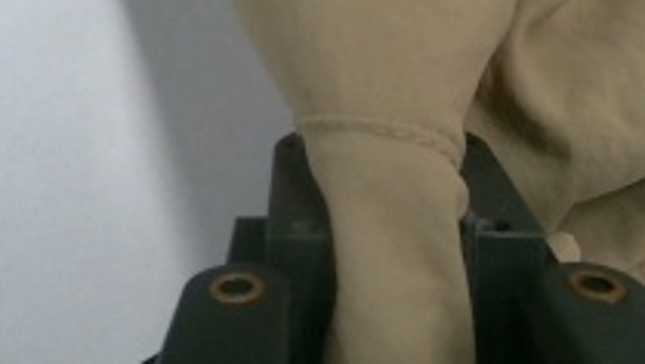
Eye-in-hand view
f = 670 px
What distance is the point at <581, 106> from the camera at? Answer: approx. 0.104 metres
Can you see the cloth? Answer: yes
